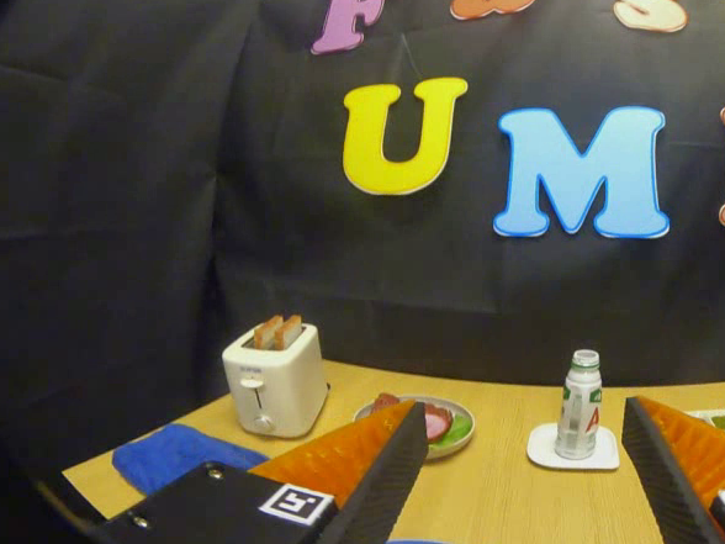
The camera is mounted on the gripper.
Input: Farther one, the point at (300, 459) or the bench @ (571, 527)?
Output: That would be the bench @ (571, 527).
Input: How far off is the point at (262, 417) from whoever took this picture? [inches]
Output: Roughly 23.8in.
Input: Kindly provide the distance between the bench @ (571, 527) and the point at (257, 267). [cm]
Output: Close to 97.3cm.
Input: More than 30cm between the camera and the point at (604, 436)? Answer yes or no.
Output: Yes.
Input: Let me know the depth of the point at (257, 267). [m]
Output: 1.095m or so.
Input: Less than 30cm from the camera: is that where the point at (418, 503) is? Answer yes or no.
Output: No.
